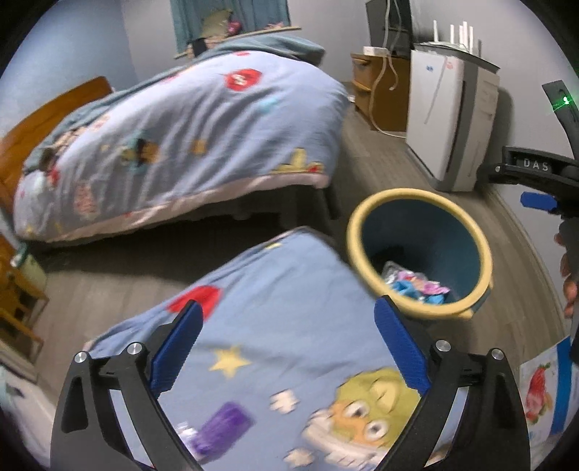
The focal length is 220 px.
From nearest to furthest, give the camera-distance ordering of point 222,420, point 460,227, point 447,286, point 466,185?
point 222,420
point 460,227
point 447,286
point 466,185

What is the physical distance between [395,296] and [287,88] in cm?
36.9

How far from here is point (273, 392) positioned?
0.227 m

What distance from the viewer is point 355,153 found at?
1035mm

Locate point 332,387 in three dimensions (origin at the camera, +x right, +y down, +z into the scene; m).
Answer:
(0.051, 0.177, 0.221)

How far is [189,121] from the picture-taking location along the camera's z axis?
400 millimetres

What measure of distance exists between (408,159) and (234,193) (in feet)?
3.119

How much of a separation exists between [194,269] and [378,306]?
662mm

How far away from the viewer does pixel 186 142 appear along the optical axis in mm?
418

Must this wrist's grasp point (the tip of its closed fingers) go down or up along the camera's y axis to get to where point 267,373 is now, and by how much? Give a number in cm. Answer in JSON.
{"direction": "down", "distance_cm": 13.4}

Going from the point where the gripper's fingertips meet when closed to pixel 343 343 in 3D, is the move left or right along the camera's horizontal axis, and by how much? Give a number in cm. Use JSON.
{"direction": "right", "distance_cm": 6.8}

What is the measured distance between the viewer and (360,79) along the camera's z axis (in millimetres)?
1182

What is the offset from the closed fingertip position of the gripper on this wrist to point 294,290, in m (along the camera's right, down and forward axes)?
(0.007, 0.039, 0.186)

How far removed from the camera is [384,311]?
0.334 ft

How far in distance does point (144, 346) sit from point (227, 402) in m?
0.228

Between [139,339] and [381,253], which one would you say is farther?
[381,253]

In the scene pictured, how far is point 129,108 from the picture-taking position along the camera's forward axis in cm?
43.2

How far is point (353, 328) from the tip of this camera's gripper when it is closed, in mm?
178

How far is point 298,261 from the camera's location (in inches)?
13.61

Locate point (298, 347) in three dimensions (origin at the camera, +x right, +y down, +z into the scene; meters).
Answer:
(0.011, 0.137, 0.261)

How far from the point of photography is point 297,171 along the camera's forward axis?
325mm

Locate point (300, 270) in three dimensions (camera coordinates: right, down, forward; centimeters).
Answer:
(1.6, 4.7, 33.5)

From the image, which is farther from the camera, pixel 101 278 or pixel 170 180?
pixel 101 278

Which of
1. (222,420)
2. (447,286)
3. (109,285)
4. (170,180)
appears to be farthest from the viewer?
(109,285)

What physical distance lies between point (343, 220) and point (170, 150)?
0.556 metres

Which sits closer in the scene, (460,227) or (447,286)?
(460,227)
